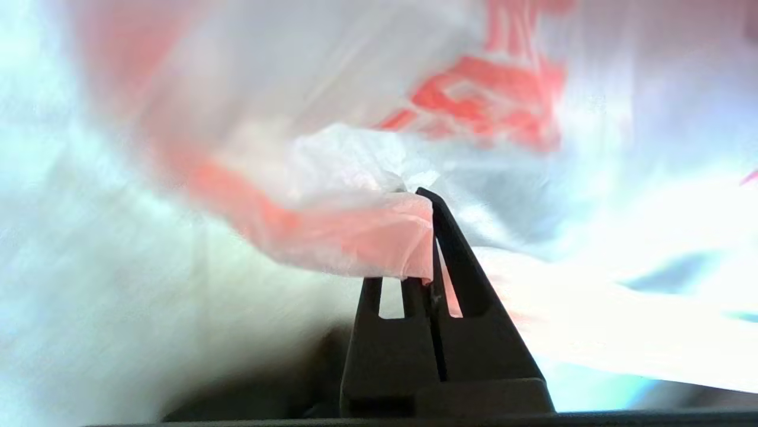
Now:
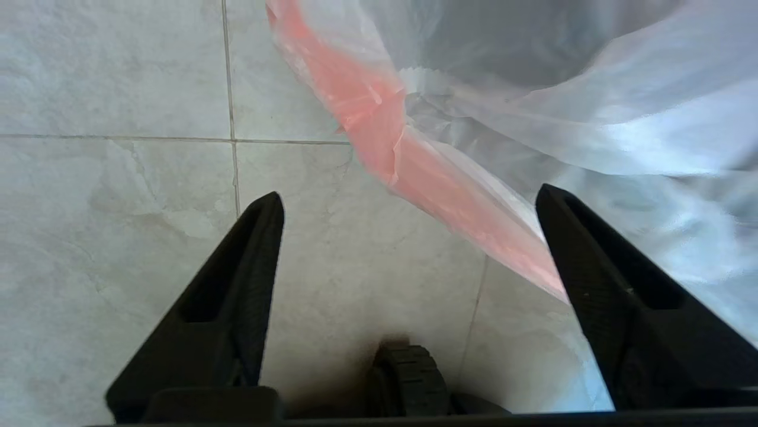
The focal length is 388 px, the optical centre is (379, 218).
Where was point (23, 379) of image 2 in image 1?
out of view
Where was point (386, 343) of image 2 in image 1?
[333, 330]
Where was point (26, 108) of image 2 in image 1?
out of view
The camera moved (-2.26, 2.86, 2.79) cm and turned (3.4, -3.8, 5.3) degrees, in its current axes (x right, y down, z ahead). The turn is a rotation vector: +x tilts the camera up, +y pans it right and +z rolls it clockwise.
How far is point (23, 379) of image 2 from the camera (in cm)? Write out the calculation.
Same point in image 1: out of view, so can't triangulate
Depth ≈ 43.2 cm
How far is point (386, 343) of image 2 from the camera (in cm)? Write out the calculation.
Same point in image 1: (333, 330)
Lens distortion: small
Without the rotation = (333, 330) rotated by (-3.4, 3.8, -5.3) degrees = (370, 357)
Parallax in x = 370 − 386 = -16 px
Pixels from centre = 370 − 379 = -9 px
Depth = (focal length × move right − pixels from centre × move ahead) ÷ parallax = (388 × (-2.26) − (-9) × 2.79) ÷ (-16) = (-876.88 − (-25.11)) ÷ (-16) = -851.77 ÷ (-16) = 53.2 cm
